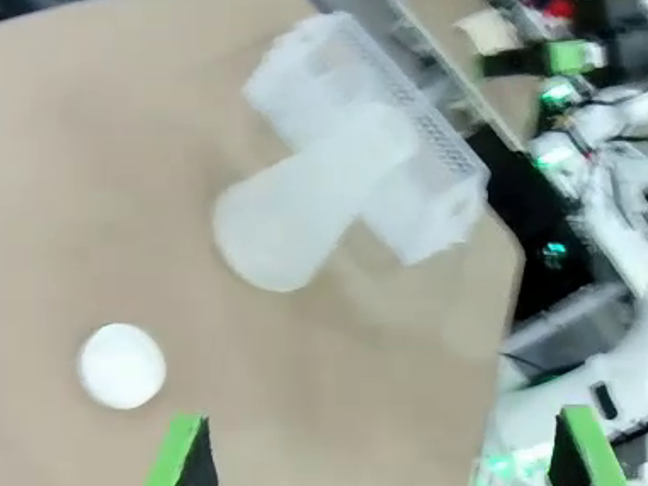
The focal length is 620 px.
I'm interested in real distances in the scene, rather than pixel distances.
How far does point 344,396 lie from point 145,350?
7.17 inches

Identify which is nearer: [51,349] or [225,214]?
[51,349]

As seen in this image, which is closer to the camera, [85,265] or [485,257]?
[85,265]

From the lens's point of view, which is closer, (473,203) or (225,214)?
(225,214)

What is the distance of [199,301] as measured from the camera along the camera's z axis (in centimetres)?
44.8

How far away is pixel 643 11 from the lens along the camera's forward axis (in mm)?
482

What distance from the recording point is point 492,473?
2.620 feet

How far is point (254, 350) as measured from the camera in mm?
458

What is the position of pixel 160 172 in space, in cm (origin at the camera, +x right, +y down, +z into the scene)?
(-13.4, -5.8, 49.2)

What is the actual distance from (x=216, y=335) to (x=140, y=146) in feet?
0.56

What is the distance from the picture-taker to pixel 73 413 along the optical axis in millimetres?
332

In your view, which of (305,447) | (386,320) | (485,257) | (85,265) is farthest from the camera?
(485,257)

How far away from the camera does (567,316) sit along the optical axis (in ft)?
6.66

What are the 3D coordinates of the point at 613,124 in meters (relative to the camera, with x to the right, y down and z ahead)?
(0.876, -0.367, 1.711)

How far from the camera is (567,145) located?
179.2 cm

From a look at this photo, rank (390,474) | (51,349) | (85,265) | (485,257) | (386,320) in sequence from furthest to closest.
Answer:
(485,257) > (386,320) > (390,474) > (85,265) > (51,349)

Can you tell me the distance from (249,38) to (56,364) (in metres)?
0.49

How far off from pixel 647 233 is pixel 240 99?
2137 mm

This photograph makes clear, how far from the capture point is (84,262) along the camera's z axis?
0.39m

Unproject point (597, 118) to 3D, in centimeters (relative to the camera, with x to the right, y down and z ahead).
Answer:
(82.4, -38.5, 171.3)

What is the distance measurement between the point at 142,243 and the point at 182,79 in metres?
0.21

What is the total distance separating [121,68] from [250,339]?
26.9 cm

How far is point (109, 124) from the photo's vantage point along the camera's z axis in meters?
0.48
